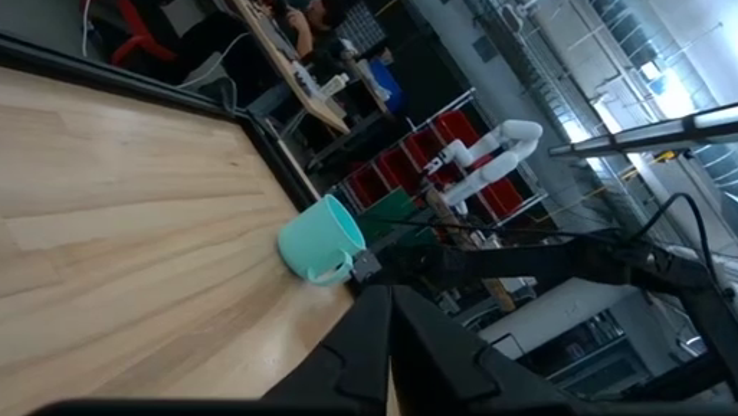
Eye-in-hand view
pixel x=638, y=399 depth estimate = 71.1 centimeters
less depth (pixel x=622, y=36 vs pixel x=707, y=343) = pixel x=707, y=343
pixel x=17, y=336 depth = 22.7 centimeters
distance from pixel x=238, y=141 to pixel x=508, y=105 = 440.5 centimeters
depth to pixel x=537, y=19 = 439.1 centimeters
